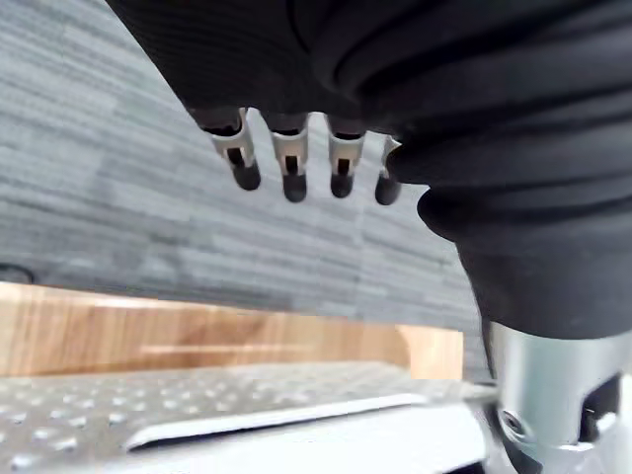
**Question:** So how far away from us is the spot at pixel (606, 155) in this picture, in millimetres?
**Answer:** Maybe 49 mm.

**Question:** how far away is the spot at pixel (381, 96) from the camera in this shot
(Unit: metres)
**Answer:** The depth is 0.061 m.

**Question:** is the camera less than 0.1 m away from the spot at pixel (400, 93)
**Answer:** yes

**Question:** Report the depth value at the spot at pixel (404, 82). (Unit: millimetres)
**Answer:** It's about 56 mm away.

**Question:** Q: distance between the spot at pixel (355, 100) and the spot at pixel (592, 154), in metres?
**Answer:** Just about 0.045 m.

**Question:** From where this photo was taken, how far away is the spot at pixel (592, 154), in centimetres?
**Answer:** 4.9 cm or so.

